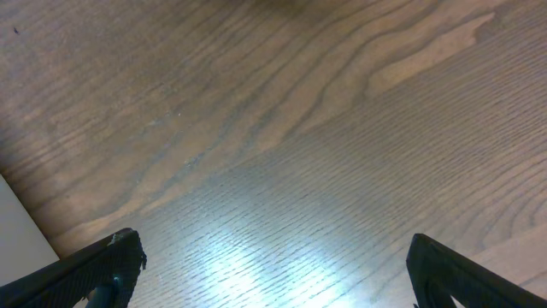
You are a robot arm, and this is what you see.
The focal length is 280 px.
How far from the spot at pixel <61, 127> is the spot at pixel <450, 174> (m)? ~0.342 metres
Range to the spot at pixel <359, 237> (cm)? ~25.6 centimetres
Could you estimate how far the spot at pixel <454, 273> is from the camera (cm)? ~7.0 centimetres
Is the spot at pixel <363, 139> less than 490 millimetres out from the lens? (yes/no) yes
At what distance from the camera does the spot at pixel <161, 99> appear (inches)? ~9.1 inches
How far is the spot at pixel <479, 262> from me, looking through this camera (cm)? ~26.4 centimetres
